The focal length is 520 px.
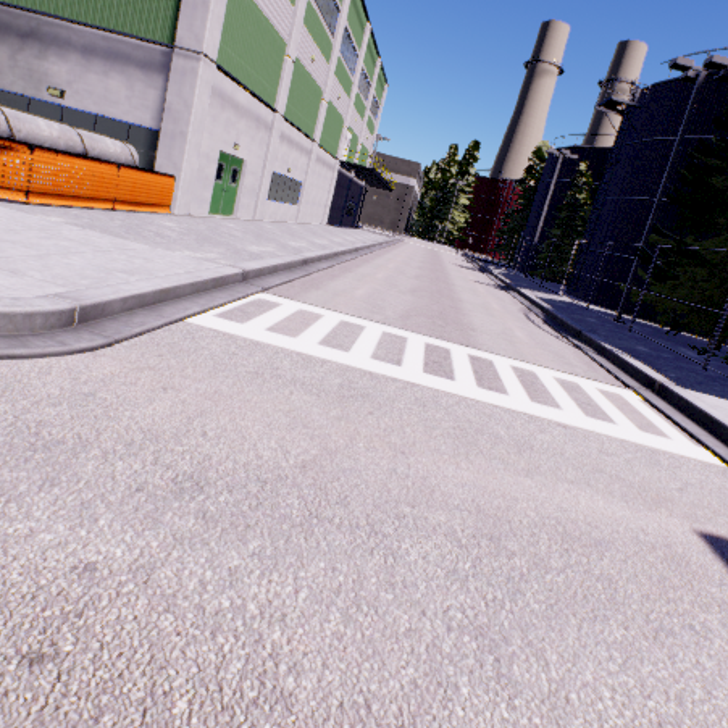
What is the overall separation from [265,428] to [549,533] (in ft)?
7.04

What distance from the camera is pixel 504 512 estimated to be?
11.9ft

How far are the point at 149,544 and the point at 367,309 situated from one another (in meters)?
7.67

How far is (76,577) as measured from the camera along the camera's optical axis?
7.50 feet

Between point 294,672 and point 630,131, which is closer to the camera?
point 294,672

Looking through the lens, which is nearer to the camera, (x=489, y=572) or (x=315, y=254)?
(x=489, y=572)

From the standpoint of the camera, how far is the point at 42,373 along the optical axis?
4003 mm

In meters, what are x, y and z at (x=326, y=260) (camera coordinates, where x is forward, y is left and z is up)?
(15.87, 1.12, 3.25)

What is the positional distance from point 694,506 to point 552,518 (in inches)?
70.3

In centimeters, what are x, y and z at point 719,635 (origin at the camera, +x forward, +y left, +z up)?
(288, -197, -149)

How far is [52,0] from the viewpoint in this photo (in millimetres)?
16042

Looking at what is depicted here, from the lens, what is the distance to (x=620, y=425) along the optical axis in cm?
642

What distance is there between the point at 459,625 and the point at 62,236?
8049 millimetres

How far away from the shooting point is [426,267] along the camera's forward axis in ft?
82.9

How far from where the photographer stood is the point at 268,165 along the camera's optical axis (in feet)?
79.4

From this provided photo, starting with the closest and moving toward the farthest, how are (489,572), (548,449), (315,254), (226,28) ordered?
(489,572) → (548,449) → (315,254) → (226,28)

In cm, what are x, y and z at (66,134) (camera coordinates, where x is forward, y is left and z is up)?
(1333, 764, 596)

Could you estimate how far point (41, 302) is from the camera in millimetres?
4636

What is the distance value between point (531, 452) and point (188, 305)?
447 centimetres

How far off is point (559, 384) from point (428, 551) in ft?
17.8

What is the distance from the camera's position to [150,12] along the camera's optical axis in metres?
15.7

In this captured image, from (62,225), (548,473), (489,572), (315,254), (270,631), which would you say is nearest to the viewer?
(270,631)

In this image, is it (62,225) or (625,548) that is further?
(62,225)
